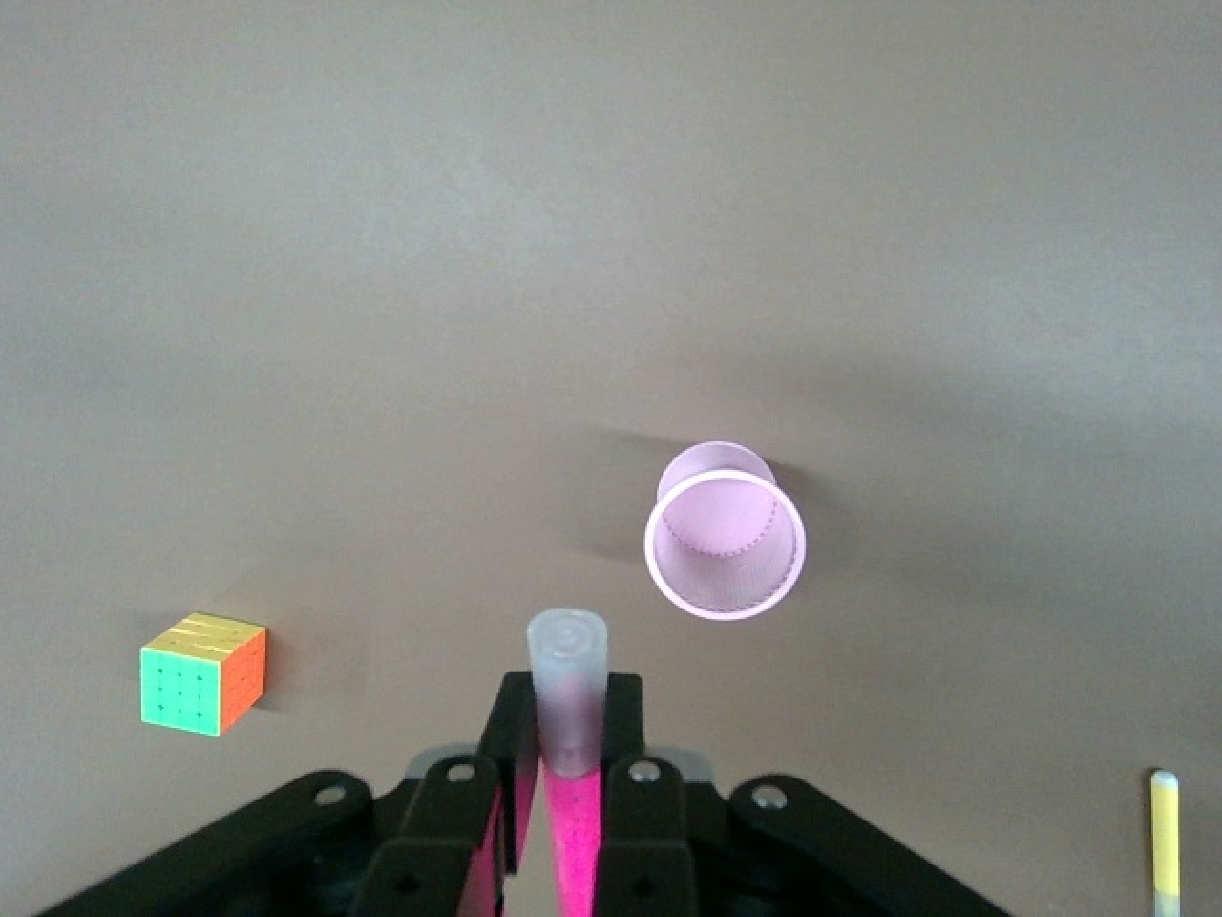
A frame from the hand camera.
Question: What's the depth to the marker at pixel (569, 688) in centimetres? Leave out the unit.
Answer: 15.4

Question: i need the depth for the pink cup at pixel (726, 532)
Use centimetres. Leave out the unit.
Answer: 51.1

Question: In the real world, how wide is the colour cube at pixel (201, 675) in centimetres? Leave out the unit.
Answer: 8.6

